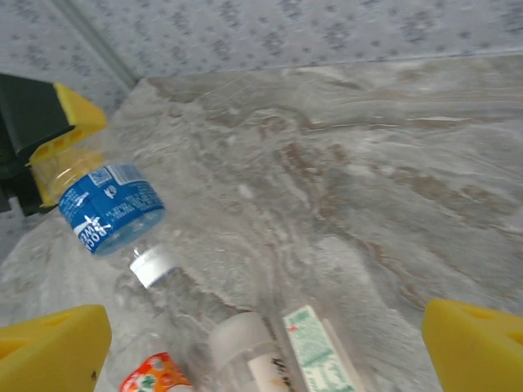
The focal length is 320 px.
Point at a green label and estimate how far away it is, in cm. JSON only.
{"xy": [324, 371], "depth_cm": 23.9}
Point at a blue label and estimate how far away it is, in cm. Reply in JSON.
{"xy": [111, 206], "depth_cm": 20.7}
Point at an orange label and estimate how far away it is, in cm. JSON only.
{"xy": [157, 375], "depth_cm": 29.7}
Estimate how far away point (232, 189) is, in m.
0.46
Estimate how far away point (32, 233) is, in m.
0.60
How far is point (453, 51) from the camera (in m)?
0.44
